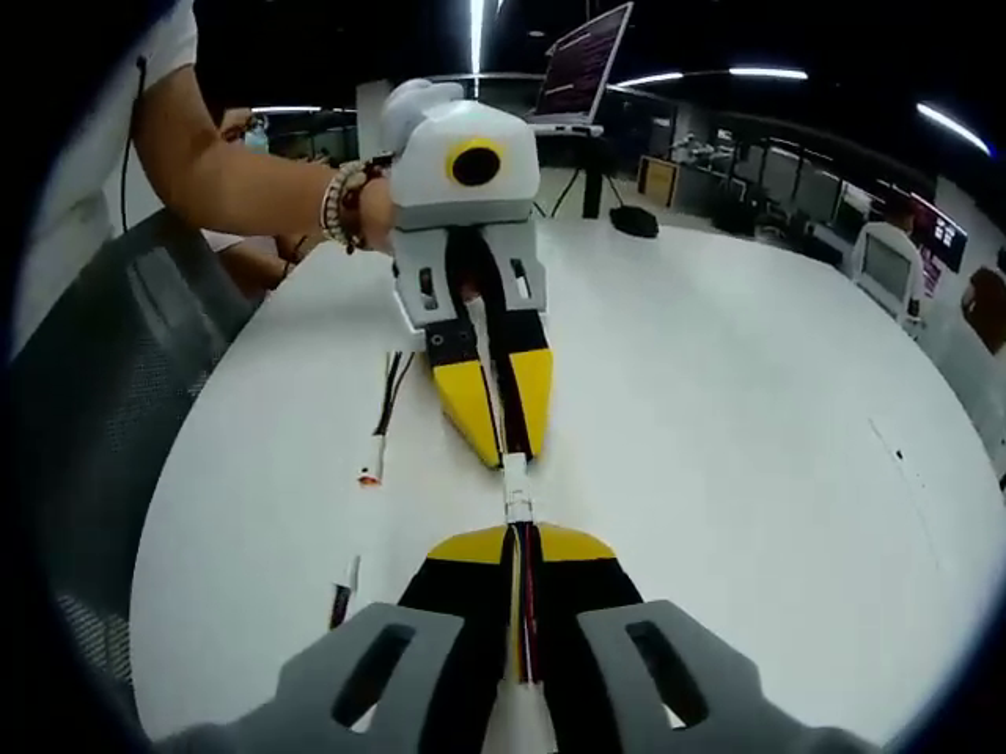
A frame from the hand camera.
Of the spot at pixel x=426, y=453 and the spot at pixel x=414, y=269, the spot at pixel x=414, y=269 is higher.
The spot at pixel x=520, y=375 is 3.8 centimetres above the work surface.
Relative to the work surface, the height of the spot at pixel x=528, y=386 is 3.4 centimetres.
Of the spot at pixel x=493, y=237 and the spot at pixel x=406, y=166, the spot at pixel x=406, y=166 is higher.
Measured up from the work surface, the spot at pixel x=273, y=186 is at 12.7 centimetres.
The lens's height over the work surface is 13.6 centimetres.
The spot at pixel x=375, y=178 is 11.2 centimetres above the work surface.
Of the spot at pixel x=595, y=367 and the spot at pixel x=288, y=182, the spot at pixel x=595, y=367 is lower.
